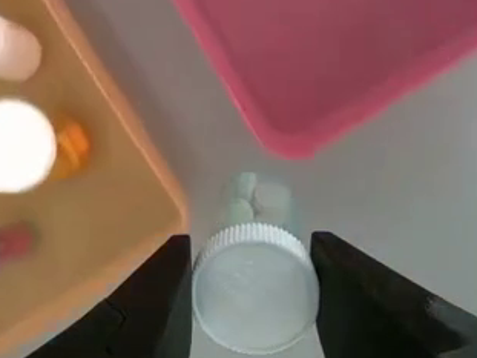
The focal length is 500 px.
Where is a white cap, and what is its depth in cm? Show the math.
Position in the image: (255, 280)
Edge pixels: (256, 223), (256, 354)
Size in pixels = 354 − 223 = 131 px
True size ≈ 2.7 cm
Distance from the camera = focal length × true size / size in pixels = 500 × 2.7 / 131 = 10.3 cm
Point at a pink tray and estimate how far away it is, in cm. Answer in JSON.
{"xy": [327, 14], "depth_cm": 29.1}
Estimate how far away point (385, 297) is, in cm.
7.4
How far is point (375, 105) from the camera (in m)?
0.29
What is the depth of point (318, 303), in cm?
9.7
